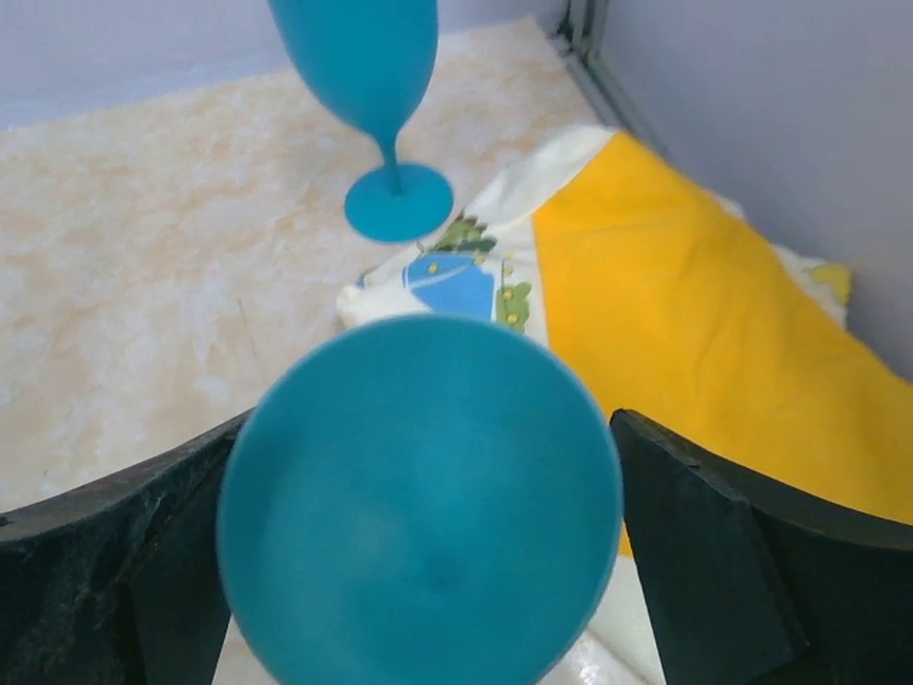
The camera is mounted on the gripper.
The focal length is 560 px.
If the camera pans right, does the yellow cloth @ <679, 320> leave the frame later or earlier than whatever is at the centre right now?

later

Before grasping, the arm should get the yellow cloth @ <679, 320> into the image centre. Should the camera yaw right or left?

right

